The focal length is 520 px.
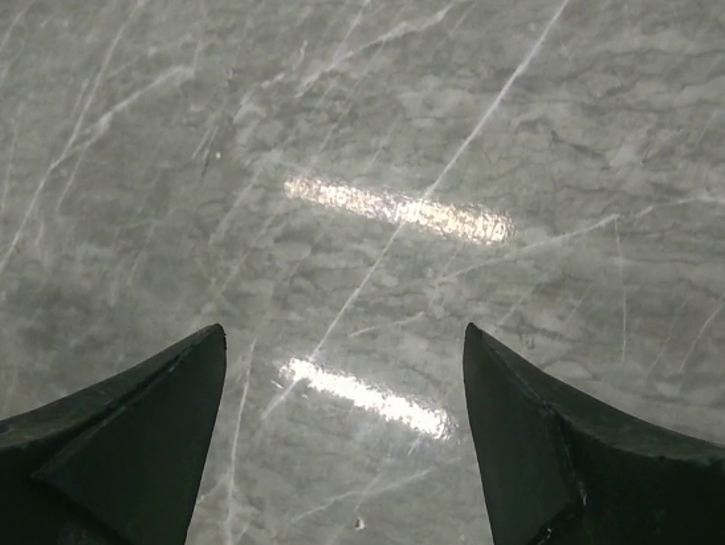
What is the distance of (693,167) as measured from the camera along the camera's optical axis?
0.23 metres

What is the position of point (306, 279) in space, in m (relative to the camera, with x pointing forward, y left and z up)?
(0.312, 0.033, -0.004)

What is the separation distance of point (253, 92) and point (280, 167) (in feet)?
0.19

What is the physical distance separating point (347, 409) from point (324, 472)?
0.04 metres

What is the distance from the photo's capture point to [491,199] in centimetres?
27.0

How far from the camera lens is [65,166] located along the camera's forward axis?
41.5 cm

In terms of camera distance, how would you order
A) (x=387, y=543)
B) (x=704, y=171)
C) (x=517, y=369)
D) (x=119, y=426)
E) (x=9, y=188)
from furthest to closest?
(x=9, y=188) > (x=387, y=543) > (x=704, y=171) > (x=517, y=369) > (x=119, y=426)

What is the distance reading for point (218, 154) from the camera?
1.146 ft

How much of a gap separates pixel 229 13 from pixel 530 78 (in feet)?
0.70

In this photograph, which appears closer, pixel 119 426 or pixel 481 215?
pixel 119 426

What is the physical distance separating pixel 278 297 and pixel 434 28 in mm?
180

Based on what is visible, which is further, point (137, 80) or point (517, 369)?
point (137, 80)

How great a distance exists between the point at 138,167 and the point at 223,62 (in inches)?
3.90

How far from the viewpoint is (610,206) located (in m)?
0.25

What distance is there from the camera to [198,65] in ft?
1.20

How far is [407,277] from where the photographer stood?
0.936ft

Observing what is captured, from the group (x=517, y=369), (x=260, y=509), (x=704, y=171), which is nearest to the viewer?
(x=517, y=369)

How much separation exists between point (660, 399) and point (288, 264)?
0.681 feet

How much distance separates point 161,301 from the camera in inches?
14.11

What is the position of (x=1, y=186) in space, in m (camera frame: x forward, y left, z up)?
(0.448, 0.314, 0.075)

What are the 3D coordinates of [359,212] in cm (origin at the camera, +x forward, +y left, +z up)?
(30.1, 0.2, 3.4)

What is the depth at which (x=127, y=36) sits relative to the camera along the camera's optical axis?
1.309ft

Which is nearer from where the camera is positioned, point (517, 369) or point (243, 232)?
point (517, 369)
